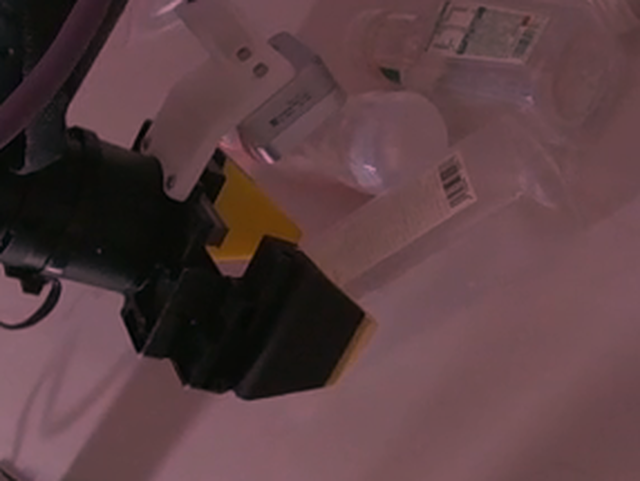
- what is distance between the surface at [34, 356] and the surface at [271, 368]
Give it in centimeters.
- 39.0 cm
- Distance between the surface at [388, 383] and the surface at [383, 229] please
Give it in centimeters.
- 8.6 cm
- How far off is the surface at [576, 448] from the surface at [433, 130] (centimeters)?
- 17.1 cm
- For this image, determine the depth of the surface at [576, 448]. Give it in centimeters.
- 36.9 cm
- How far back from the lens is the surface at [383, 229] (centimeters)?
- 41.2 cm
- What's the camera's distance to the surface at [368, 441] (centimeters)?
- 44.2 cm
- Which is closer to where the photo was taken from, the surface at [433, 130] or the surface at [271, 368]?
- the surface at [271, 368]
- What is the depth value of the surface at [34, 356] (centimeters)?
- 67.4 cm
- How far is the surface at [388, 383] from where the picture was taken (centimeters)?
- 44.8 cm
